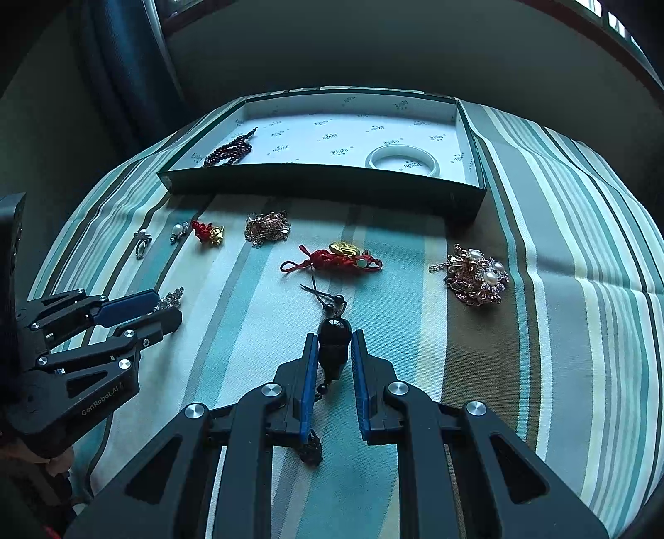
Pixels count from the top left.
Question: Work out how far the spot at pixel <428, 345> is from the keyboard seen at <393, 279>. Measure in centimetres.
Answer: keyboard not visible

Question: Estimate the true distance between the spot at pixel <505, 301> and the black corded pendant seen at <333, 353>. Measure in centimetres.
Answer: 11.4 centimetres

